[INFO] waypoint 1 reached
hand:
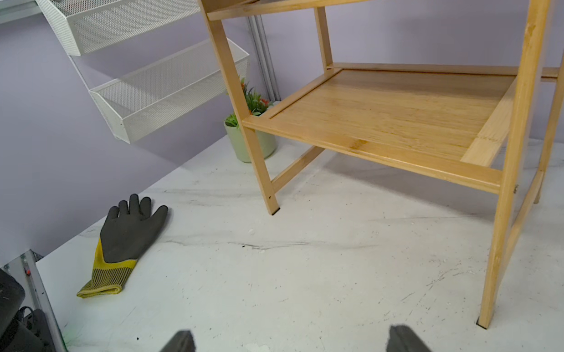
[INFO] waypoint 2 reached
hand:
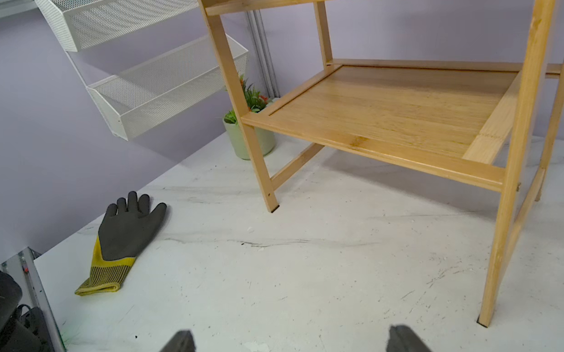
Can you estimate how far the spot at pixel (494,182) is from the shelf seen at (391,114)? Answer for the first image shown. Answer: 15.8 cm
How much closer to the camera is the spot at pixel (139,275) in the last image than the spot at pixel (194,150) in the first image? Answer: 35.4 cm
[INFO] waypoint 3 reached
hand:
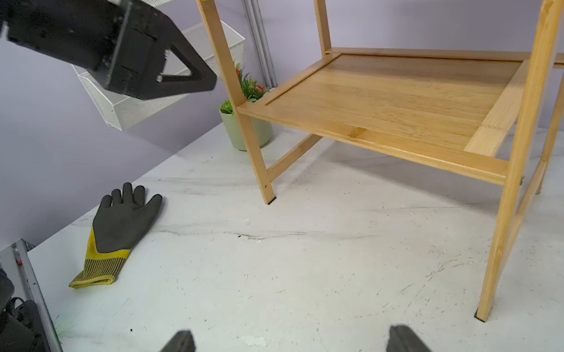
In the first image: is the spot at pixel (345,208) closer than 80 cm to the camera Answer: Yes
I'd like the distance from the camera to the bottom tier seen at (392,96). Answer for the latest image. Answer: 36.4 cm
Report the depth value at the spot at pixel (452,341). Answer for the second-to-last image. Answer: 32.0 cm
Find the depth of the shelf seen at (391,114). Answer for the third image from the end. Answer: 36.9 cm
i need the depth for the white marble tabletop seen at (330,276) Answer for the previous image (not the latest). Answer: 41.8 cm
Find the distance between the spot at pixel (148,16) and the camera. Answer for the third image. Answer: 22.5 cm
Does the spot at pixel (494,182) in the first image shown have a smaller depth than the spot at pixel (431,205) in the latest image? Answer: Yes
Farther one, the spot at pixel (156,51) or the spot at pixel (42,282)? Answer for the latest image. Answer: The spot at pixel (42,282)
